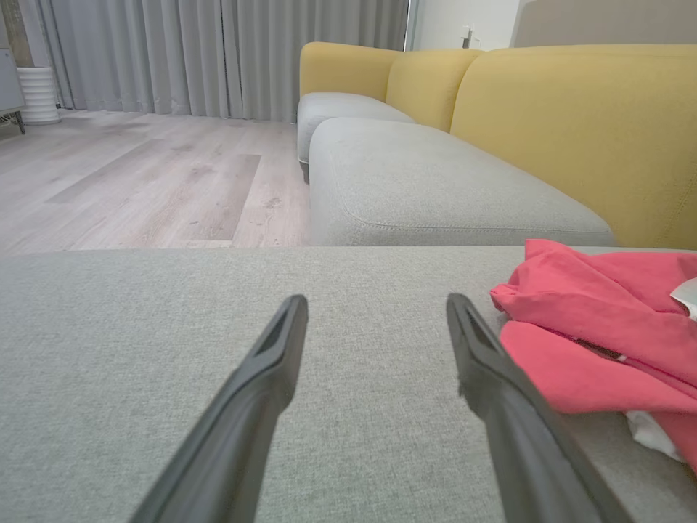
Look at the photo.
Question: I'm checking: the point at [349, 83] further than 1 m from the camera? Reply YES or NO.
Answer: YES.

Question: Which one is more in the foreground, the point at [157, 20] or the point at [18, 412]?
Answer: The point at [18, 412].

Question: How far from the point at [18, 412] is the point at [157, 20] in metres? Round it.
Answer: About 3.7 m.

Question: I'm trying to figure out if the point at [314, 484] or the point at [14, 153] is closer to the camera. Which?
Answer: The point at [314, 484].

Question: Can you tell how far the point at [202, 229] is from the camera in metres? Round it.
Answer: About 1.3 m.

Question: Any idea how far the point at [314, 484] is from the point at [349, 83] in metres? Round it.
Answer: About 2.8 m.

